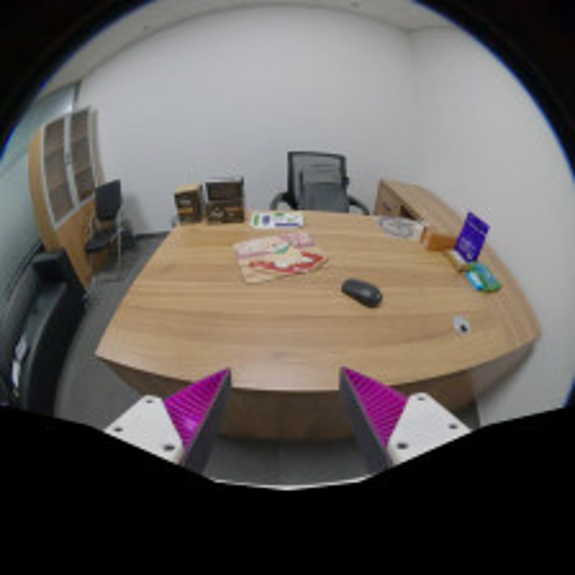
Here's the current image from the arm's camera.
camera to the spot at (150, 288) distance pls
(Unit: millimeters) The spot at (150, 288) sits about 552 millimeters away.
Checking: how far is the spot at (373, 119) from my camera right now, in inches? I'd say 55.7 inches.
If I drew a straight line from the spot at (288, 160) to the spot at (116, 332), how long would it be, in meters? Roughly 1.462 meters.
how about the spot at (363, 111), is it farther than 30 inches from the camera Yes
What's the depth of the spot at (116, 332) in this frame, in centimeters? Maybe 43.3 centimeters.
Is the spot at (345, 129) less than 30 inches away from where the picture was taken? No
